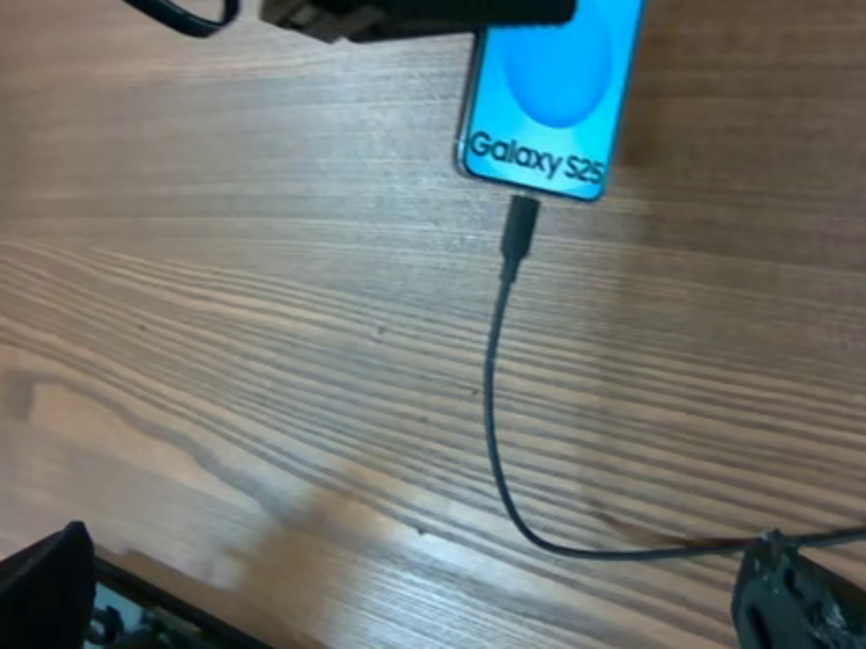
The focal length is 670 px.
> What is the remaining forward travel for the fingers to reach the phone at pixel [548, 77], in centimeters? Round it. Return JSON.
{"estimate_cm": 19}
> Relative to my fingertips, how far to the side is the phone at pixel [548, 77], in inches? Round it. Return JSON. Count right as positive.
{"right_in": 2}
